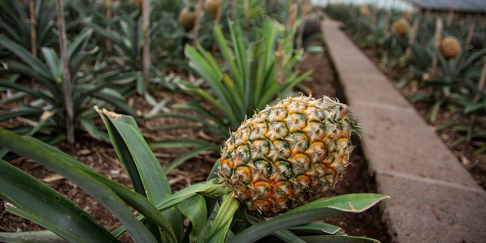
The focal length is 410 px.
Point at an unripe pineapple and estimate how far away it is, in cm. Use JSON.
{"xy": [288, 154], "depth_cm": 44.2}
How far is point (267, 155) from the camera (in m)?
0.444
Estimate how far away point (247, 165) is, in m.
0.448
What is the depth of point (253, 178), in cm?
44.8
